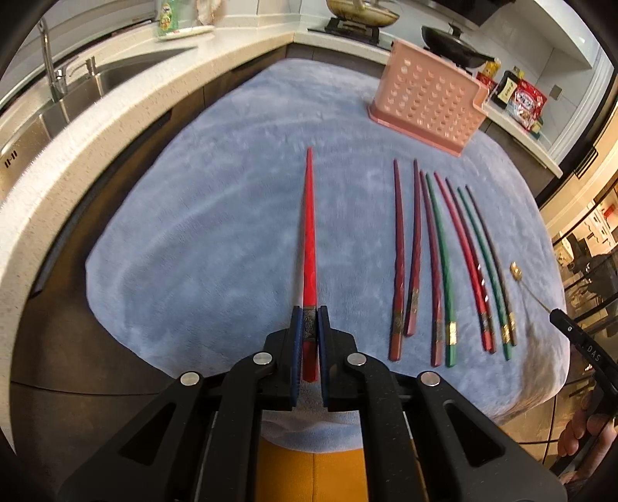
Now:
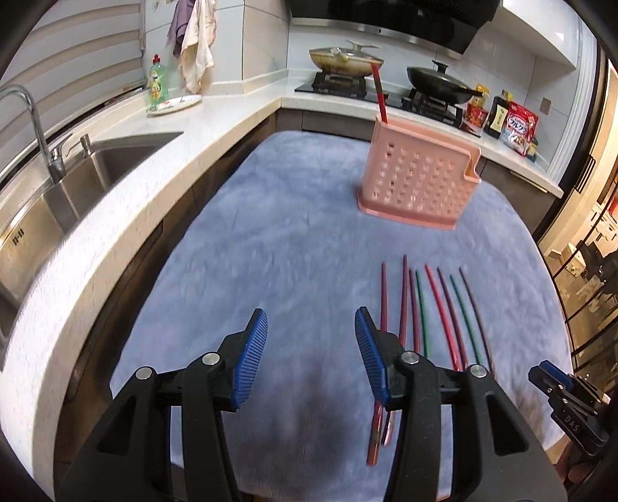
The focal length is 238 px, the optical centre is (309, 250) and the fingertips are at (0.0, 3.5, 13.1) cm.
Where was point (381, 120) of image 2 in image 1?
[399, 39]
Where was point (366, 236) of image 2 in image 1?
[378, 137]
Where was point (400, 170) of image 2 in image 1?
[414, 85]
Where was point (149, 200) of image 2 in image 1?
[163, 84]
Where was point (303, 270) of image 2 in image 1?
[317, 150]
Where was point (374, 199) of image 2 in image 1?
[386, 110]
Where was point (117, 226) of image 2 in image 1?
[127, 102]
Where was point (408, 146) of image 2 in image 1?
[423, 64]
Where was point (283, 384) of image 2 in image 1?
[292, 245]
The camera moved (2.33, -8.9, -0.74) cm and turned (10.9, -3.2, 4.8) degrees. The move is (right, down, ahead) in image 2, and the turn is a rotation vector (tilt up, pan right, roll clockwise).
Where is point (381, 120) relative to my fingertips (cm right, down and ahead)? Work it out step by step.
Match in image 1: (399, 39)
Lens distortion: too large to triangulate
Depth ~ 27.1 cm
Right of the camera ~ 9.5 cm
Down from the camera ~ -17.3 cm
From the fingertips = (right, down, depth) - fingertips = (9.5, -17.3, 27.1) - (0.0, 3.5, 13.1) = (9.5, -20.8, 14.0) cm
Would the fingertips close on that exact spot? no
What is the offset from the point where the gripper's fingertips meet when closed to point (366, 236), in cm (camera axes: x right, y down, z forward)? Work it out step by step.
Match in image 1: (378, 137)
Lens distortion: too large to triangulate
Depth ~ 32.8 cm
Right of the camera = (x - centre x) * depth / focal length = (366 - 309) * 32.8 / 238 = 7.9 cm
Down from the camera = (y - centre y) * depth / focal length = (236 - 250) * 32.8 / 238 = -1.9 cm
From the fingertips = (right, down, depth) - fingertips = (7.9, -1.9, 32.8) - (0.0, 3.5, 13.1) = (7.9, -5.4, 19.7) cm
Would the fingertips close on that exact spot? no
